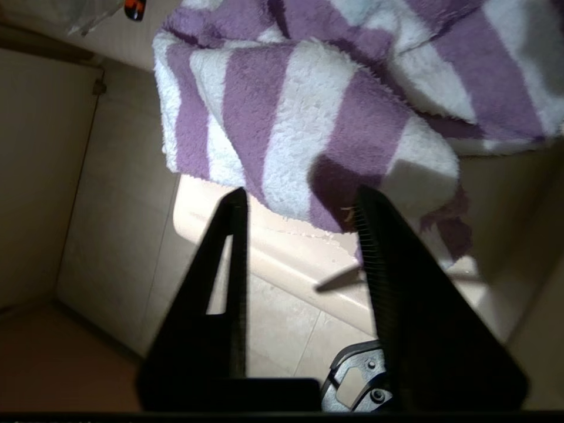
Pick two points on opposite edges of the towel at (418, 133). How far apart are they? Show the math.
Actual size ≈ 20.8 cm
Edge pixels: (163, 133), (561, 133)
Size in pixels = 561 - 163 = 398 px
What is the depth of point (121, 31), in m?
0.85
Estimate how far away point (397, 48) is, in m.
0.17
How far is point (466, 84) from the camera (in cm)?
17.7
